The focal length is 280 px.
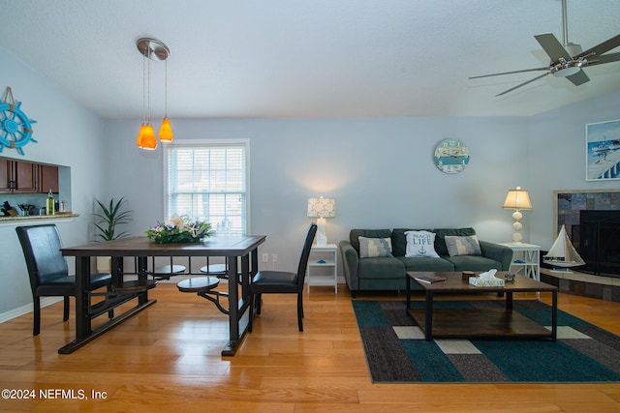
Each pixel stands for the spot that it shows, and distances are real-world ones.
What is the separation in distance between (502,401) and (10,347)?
356 centimetres

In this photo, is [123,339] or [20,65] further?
[20,65]

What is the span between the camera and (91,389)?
175 centimetres

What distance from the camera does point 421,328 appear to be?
8.07 feet

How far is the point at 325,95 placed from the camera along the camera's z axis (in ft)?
11.8

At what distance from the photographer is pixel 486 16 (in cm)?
238

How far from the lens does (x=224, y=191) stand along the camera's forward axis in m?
4.20

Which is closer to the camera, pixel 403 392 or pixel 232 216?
pixel 403 392

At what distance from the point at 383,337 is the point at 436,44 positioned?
2763 millimetres

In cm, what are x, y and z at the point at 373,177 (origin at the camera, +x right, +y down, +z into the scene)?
(94, -43, 416)

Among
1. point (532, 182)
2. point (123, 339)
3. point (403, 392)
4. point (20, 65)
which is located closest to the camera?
point (403, 392)

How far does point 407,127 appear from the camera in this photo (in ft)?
13.6

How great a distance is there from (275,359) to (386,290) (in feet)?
6.40

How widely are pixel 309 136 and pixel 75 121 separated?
3089mm

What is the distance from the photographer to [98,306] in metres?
2.52

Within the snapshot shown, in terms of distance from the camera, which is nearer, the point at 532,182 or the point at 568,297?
the point at 568,297

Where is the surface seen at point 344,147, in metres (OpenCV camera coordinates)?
(0.51, -0.88, 4.16)

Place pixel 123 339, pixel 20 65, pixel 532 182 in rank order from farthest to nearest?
pixel 532 182, pixel 20 65, pixel 123 339

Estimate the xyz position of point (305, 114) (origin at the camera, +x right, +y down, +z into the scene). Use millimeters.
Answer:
(-63, -1333, 4062)

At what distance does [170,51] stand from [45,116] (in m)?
1.78

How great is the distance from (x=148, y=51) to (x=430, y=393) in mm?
3701

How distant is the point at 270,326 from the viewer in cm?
265

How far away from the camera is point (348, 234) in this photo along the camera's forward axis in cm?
420
